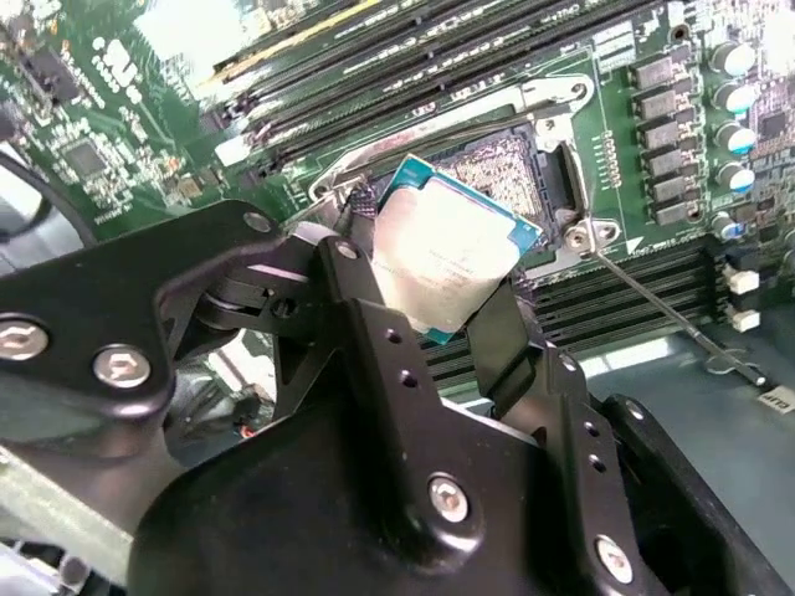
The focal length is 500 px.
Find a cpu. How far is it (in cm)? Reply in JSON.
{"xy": [450, 248], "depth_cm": 14.2}
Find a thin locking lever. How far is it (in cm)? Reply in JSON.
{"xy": [667, 309], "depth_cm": 19.9}
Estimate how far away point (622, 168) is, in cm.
17.5
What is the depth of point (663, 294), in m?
0.20
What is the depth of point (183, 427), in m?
0.27
